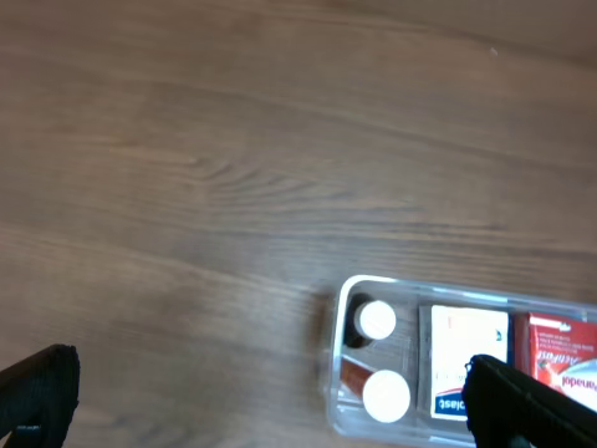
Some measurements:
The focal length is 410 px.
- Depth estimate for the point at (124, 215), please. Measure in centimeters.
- 43 cm
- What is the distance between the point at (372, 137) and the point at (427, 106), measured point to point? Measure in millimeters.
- 86 mm
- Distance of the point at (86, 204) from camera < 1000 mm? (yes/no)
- yes
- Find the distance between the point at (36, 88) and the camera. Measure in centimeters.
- 44 cm
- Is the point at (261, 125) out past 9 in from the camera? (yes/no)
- yes
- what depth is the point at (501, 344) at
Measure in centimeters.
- 41 cm
